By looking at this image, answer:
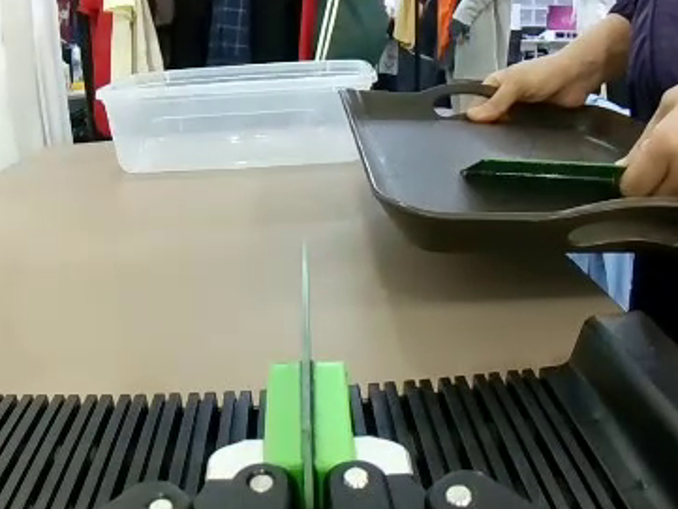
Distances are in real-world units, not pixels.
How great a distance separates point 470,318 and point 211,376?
0.158 metres

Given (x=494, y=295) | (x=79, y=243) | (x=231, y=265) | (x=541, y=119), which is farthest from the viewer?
(x=541, y=119)

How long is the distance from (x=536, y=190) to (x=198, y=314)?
0.825 ft

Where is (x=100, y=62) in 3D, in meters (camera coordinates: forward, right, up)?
(2.001, -0.757, 0.606)

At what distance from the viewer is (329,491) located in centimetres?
10.8

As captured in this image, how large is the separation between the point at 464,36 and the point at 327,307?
3.073 metres

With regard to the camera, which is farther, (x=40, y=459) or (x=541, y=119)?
(x=541, y=119)

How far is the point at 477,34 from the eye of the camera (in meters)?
3.198

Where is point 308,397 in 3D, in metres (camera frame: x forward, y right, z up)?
(0.136, -0.006, -0.029)

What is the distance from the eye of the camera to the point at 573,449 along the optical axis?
0.243 meters

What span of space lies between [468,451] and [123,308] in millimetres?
260

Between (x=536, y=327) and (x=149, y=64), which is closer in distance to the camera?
(x=536, y=327)

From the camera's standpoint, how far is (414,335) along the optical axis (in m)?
0.382

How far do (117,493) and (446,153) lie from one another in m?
0.417

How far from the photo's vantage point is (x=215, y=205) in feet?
2.104

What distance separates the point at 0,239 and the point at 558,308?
1.561 feet

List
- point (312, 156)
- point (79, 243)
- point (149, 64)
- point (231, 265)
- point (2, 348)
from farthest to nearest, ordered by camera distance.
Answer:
point (149, 64) > point (312, 156) > point (79, 243) > point (231, 265) > point (2, 348)

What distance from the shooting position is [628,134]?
0.601 meters

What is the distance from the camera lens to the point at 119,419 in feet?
0.895

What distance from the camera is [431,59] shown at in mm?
3681

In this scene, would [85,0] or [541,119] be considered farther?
[85,0]

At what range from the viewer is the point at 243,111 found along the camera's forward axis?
2.407 feet

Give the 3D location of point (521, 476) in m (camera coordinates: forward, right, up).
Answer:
(0.231, 0.066, -0.080)
